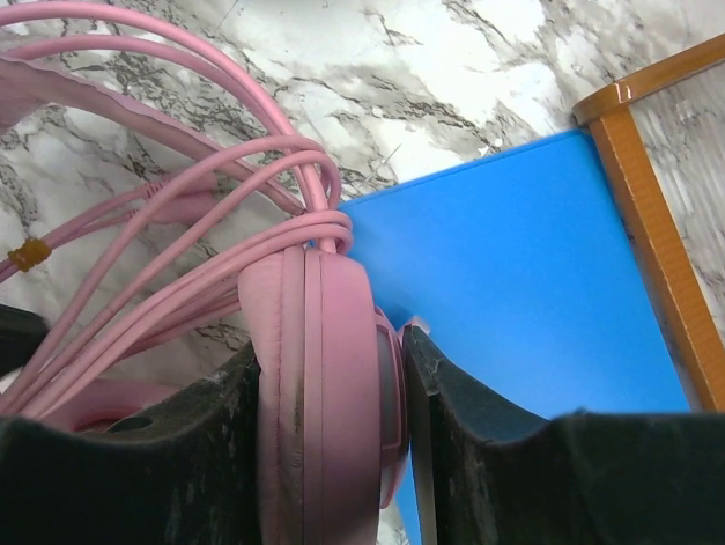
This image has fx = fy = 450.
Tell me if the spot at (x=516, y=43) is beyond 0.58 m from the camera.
no
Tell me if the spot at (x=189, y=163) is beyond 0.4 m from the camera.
no
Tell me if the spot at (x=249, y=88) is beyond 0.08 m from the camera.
yes
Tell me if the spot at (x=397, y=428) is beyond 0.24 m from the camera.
no
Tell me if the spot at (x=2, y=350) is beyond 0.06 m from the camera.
yes
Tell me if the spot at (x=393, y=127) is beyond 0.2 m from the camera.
yes
